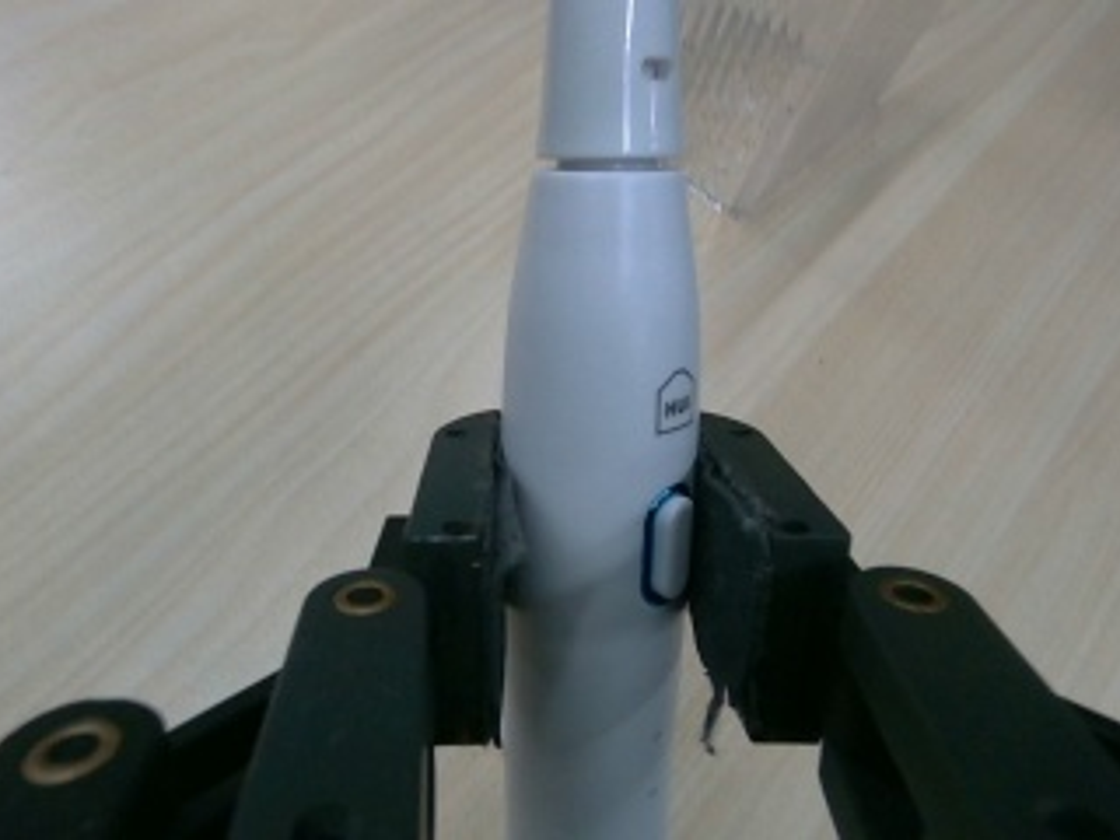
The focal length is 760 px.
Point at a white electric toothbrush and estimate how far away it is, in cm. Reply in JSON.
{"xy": [600, 330], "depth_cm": 7.6}
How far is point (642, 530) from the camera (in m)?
0.08
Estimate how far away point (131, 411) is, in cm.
22.3
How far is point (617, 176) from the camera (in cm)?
7.6
